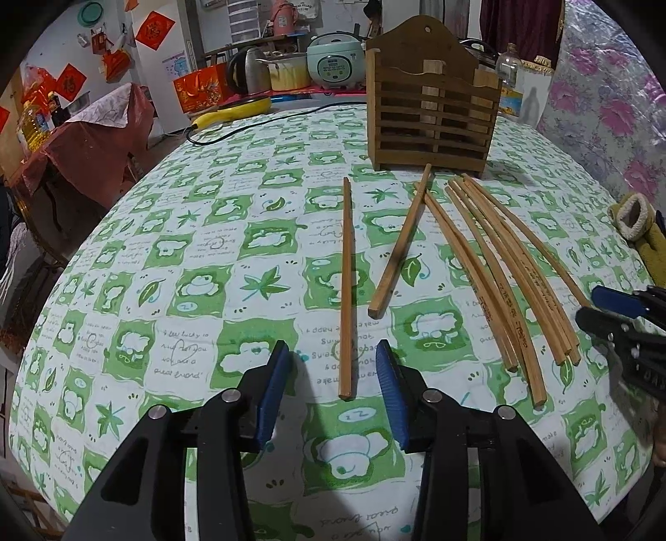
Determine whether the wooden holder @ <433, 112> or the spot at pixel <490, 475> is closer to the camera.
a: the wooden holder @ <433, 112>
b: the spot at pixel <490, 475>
b
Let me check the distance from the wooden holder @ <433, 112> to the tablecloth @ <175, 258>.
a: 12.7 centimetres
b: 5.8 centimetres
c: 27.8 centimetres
c
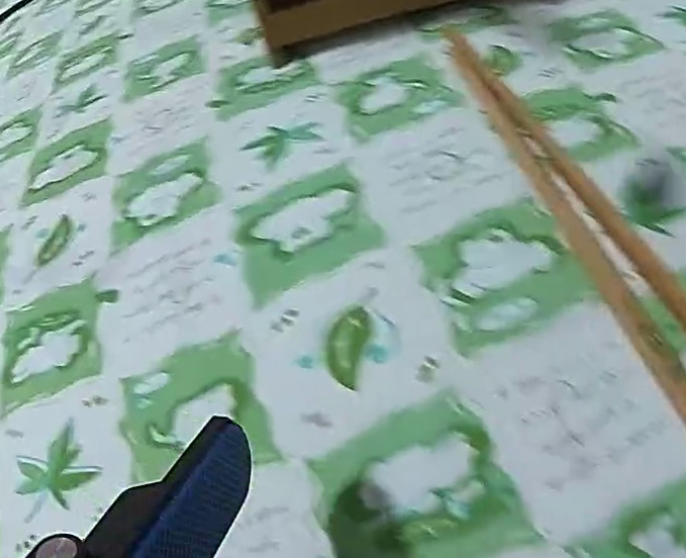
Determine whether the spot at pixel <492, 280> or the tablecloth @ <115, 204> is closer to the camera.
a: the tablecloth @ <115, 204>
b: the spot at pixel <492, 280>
b
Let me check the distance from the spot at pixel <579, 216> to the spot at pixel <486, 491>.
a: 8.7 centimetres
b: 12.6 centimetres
a
